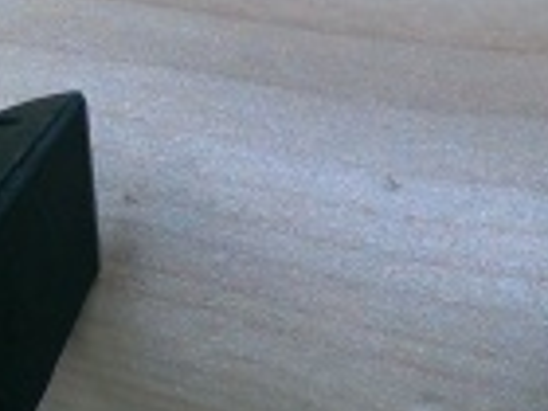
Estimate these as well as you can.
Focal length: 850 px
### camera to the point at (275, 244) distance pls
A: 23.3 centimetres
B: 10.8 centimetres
B: 10.8 centimetres

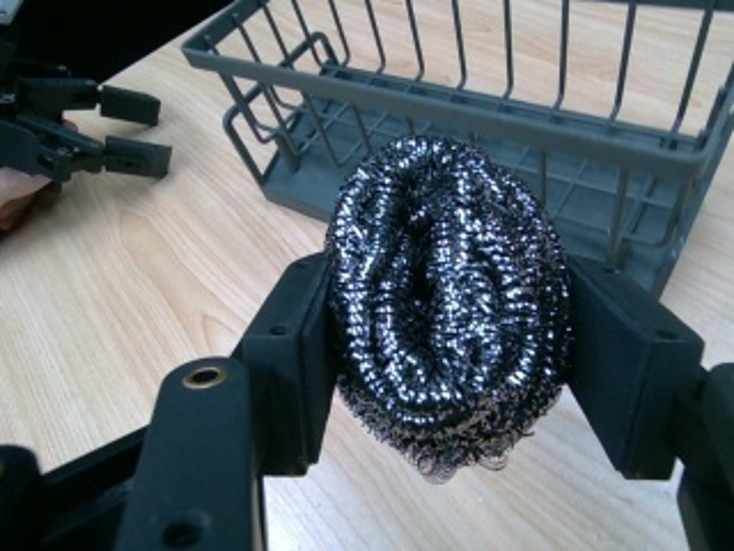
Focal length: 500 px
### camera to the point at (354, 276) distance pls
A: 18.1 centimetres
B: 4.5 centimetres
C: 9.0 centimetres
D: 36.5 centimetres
C: 9.0 centimetres

